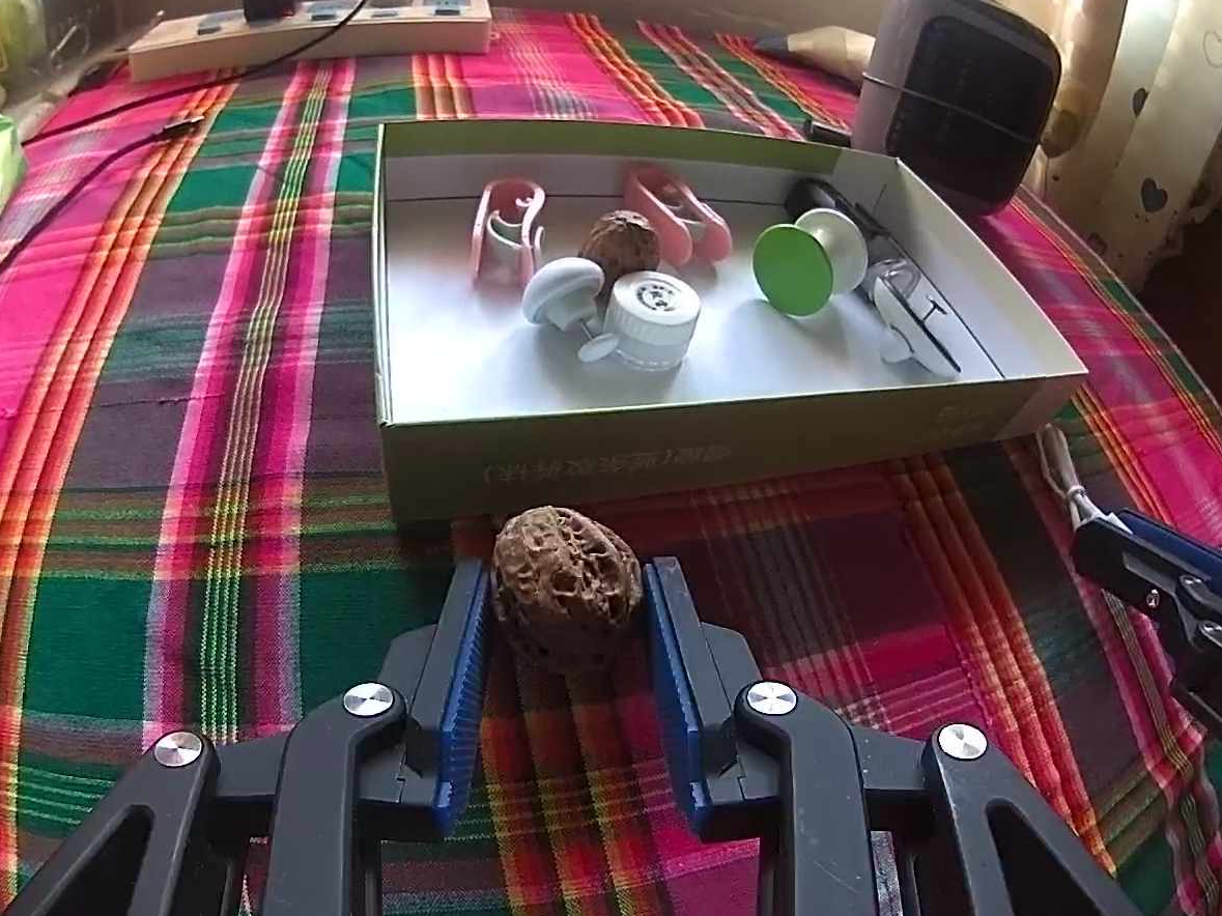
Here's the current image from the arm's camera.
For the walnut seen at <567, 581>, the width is 3 cm.
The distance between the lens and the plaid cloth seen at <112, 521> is 13 cm.
